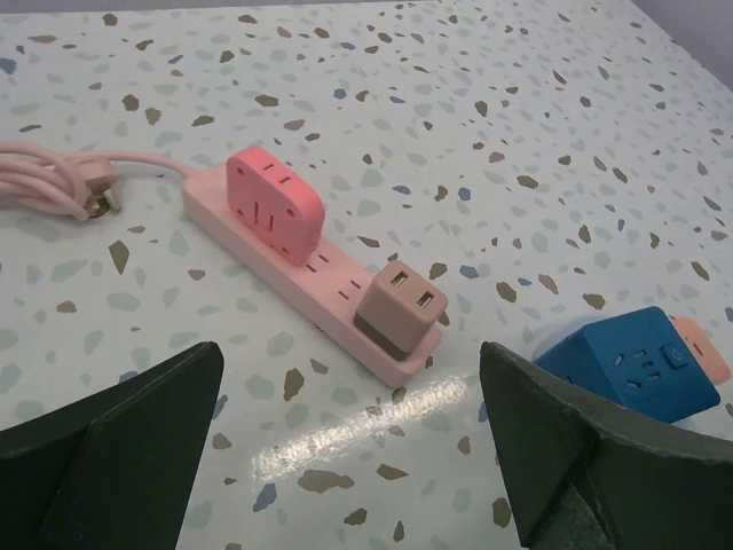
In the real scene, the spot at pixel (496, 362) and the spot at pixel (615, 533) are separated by 0.064 m, point to point.
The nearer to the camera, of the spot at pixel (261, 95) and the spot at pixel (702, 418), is the spot at pixel (702, 418).
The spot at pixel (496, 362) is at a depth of 0.131 m.
